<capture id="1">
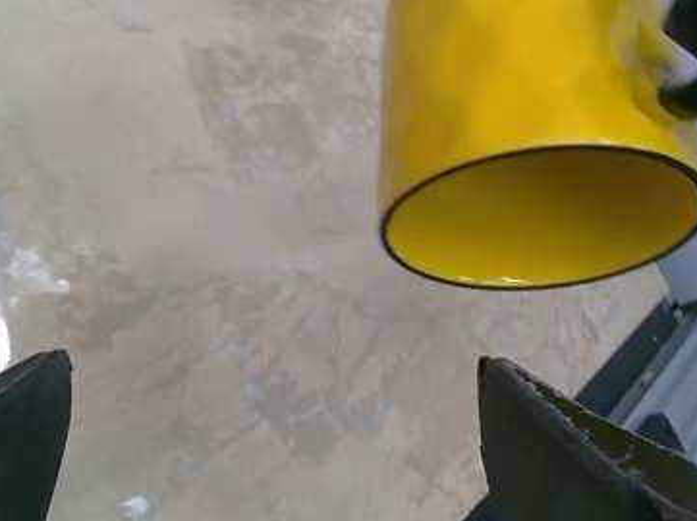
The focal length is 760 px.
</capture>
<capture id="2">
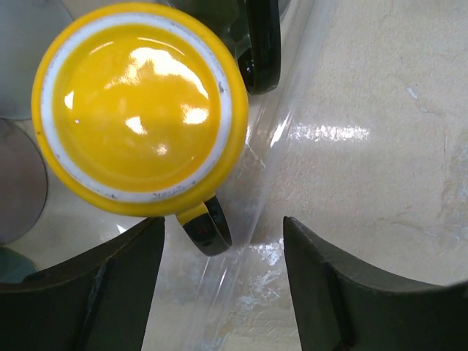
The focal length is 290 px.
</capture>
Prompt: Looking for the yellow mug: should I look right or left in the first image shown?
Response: right

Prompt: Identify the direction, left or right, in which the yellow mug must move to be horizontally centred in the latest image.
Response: right

